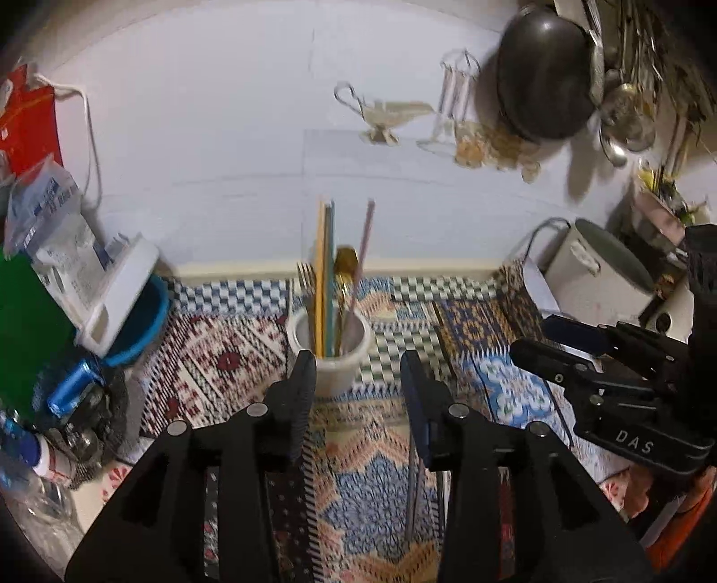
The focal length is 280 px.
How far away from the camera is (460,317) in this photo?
1.501ft

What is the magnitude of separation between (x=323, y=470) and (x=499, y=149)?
1.642ft

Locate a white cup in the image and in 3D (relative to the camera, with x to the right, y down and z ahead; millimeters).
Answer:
(331, 363), at (-28, 74, 267)

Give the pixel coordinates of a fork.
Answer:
(306, 278)

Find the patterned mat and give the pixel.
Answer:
(471, 323)

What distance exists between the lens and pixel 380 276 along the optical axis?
472 millimetres

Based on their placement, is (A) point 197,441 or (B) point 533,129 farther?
(B) point 533,129

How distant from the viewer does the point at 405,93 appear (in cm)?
28.0

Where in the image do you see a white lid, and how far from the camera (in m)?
(124, 289), 0.225 m

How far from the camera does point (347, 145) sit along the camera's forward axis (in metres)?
0.322

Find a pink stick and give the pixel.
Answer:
(362, 250)

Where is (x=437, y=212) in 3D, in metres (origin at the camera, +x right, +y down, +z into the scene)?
(0.125, -0.123, 0.417)

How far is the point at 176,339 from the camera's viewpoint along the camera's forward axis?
0.348 meters

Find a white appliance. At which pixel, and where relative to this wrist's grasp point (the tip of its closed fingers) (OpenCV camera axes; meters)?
[596,273], offset (0.414, -0.061, 0.217)

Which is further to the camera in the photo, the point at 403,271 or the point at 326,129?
the point at 403,271

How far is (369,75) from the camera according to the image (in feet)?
0.847

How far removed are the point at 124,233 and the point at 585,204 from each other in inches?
35.71

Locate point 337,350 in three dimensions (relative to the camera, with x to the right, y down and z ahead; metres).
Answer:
(-0.026, 0.073, 0.321)

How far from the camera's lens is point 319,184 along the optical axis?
1.164 ft

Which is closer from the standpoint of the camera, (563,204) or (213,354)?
(213,354)

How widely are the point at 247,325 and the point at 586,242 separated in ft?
1.952

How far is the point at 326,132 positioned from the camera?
305 mm

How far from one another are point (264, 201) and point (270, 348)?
0.206 m
